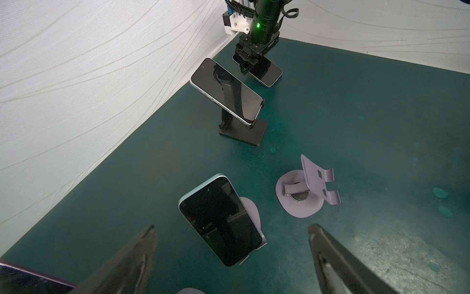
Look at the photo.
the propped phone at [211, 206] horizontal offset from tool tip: 2.5 cm to the left
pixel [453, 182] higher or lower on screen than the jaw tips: higher
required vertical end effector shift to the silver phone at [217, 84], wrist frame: 3.5 cm up
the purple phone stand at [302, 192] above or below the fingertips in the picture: above
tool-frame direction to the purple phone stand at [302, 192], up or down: down
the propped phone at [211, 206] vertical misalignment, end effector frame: 8.1 cm down
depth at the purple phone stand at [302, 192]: 29.6 cm
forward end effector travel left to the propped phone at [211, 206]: 9.6 cm
